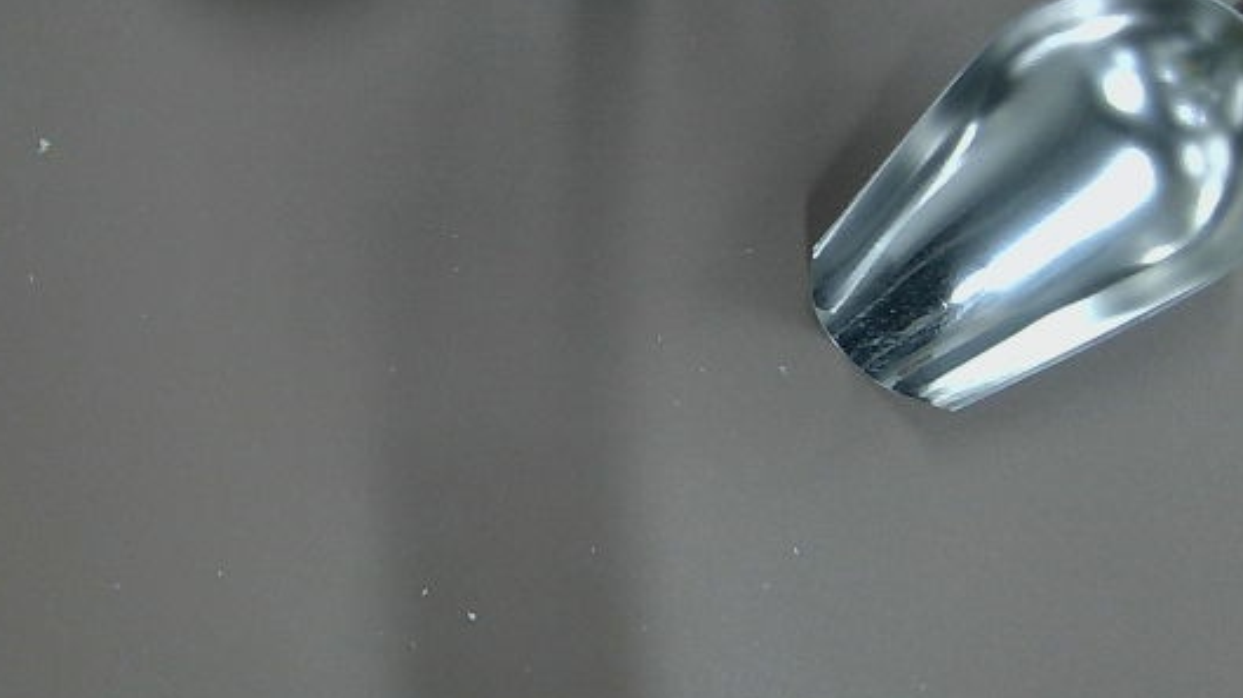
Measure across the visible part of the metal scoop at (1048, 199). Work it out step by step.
Actual span: about 9.7 cm
Opposite edges: (977, 56), (1114, 332)
Span in pixels = sqrt((1114 - 977)^2 + (332 - 56)^2) = 308 px
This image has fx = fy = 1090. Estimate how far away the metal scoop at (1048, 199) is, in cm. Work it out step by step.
Distance = focal length * actual span / span in pixels = 1090 * 9.7 / 308 = 34.3 cm
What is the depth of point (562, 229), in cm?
39.2
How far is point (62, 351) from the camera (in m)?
0.427
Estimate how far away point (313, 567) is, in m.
0.409
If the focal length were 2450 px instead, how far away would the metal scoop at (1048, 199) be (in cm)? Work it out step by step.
Distance = focal length * actual span / span in pixels = 2450 * 9.7 / 308 = 77.2 cm
